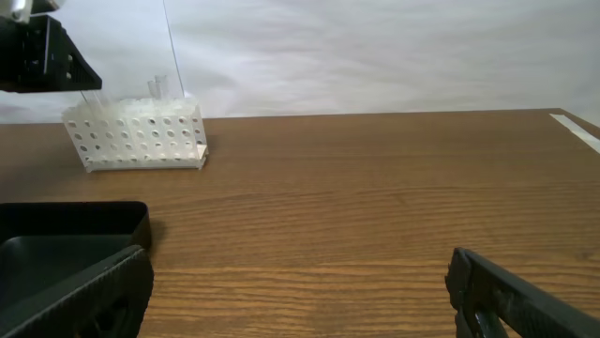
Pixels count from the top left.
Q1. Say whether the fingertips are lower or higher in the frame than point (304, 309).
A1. Higher.

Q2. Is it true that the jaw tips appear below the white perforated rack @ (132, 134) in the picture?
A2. Yes.

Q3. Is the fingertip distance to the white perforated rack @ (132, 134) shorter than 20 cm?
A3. No.

